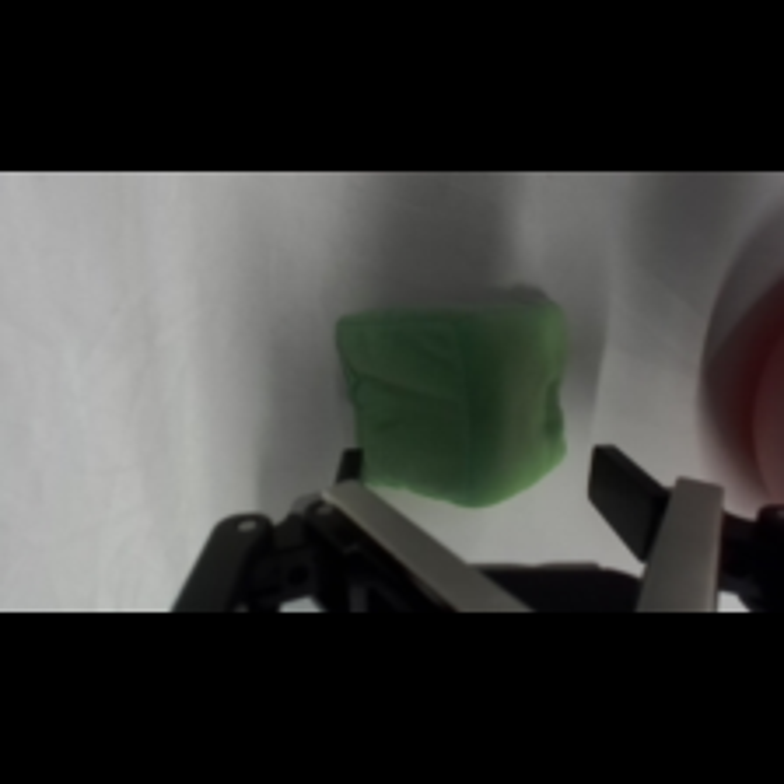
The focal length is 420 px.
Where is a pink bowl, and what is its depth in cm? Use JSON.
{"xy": [757, 376], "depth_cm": 20.1}
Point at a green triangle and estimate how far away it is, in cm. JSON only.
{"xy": [453, 400], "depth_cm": 15.7}
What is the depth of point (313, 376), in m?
0.194
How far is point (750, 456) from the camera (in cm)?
21.2
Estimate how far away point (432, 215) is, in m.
0.179
